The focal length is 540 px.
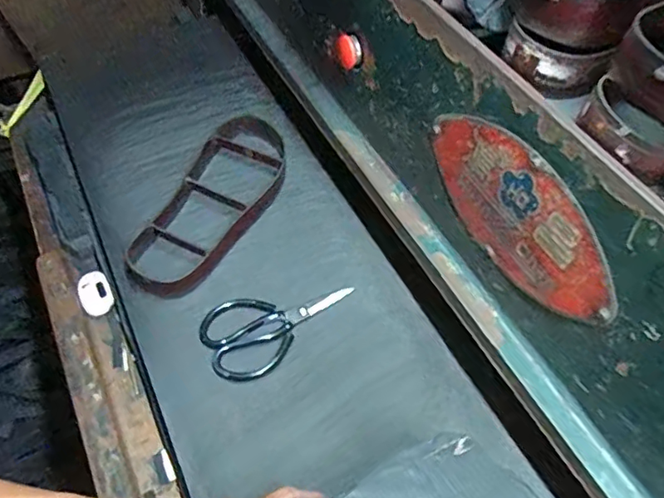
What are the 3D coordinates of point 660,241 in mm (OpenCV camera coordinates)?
(218, -5, 369)

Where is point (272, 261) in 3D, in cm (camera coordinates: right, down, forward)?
(-7.7, 1.6, 68.7)

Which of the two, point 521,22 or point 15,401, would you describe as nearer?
point 521,22

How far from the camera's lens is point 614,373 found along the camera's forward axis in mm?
444

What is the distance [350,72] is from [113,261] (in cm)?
38.1

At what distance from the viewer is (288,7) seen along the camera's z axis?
2.511ft

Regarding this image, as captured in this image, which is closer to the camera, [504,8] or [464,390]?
[504,8]

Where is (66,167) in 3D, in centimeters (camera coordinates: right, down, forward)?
(-40.1, -12.3, 78.8)

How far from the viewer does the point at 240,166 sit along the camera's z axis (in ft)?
2.52

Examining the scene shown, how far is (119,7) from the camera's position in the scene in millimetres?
1213

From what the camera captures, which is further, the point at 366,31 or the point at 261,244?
the point at 261,244

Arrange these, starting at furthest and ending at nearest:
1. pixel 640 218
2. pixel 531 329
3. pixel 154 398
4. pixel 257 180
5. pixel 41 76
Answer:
pixel 41 76 → pixel 257 180 → pixel 154 398 → pixel 531 329 → pixel 640 218

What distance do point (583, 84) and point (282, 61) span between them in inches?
19.37

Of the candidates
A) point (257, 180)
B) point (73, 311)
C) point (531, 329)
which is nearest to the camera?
point (531, 329)

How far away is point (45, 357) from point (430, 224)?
3.434 ft

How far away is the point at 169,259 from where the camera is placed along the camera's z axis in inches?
26.89

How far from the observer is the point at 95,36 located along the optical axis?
1215 millimetres

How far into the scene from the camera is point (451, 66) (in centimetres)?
49.1

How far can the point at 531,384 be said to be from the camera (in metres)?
0.52

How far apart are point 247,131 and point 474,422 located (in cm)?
50.6

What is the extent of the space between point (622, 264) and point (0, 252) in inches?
56.05

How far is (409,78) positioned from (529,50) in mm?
142

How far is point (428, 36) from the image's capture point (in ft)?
1.66
